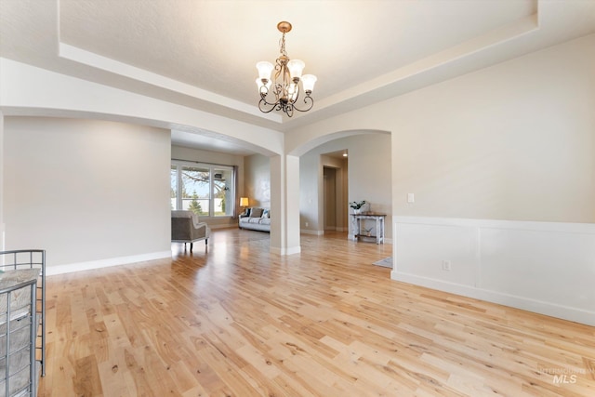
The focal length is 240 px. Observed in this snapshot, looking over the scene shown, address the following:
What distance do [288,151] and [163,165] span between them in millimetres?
2616

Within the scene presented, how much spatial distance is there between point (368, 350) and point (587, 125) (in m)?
2.81

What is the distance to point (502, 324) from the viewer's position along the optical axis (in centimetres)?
224

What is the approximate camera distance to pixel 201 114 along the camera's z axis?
393 centimetres

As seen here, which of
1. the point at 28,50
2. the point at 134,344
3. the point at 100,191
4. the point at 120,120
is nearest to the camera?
the point at 134,344

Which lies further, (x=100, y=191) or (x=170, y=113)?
(x=100, y=191)

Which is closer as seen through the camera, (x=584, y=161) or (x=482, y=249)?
(x=584, y=161)

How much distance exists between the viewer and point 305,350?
74.4 inches

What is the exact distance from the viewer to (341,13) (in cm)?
211

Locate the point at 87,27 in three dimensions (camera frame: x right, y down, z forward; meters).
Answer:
(-1.91, -1.56, 2.23)

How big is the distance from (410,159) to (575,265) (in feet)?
6.20

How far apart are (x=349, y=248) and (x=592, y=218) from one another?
4051mm

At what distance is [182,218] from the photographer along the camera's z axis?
5617 millimetres

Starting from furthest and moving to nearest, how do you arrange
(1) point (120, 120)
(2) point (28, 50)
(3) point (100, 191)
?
(3) point (100, 191) → (1) point (120, 120) → (2) point (28, 50)

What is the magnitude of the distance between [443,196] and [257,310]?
8.51 ft

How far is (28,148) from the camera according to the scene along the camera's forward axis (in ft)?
12.3

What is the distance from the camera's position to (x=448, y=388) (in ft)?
4.90

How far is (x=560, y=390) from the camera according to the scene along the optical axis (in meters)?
1.47

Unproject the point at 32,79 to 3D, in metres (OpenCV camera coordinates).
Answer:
(-2.81, -1.26, 2.59)

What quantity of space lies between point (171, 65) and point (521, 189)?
4.08 m

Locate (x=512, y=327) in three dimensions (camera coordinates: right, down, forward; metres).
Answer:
(1.92, 1.15, 2.19)

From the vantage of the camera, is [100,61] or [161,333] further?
[100,61]

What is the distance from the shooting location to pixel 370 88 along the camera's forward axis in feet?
10.7
